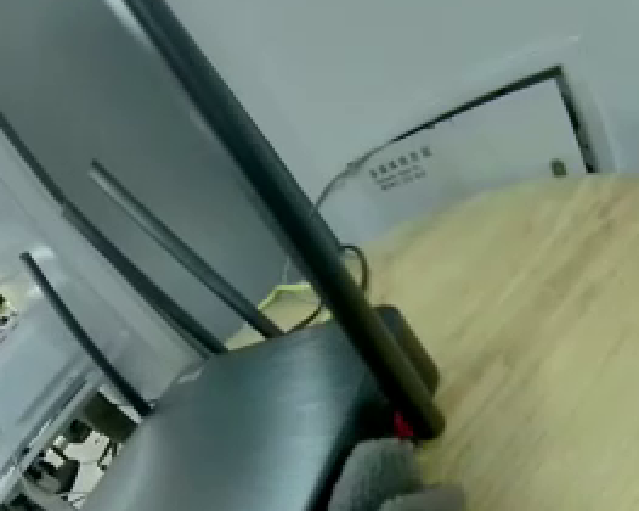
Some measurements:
(1) Tell me how far into the scene the surface at (538, 495) sits, measured from the camera. (in centimetres)
Solution: 9.1
(2) Tell me how far into the scene the antenna at (236, 149) sits, measured from the camera. (in centimetres)
Solution: 9.6
(3) Tell me how far into the scene the surface at (399, 485) sits, measured from the camera. (in centimetres)
Solution: 10.4
(4) Tell me how far into the scene the surface at (457, 147) sits, measured from the camera. (in centimetres)
Solution: 38.1
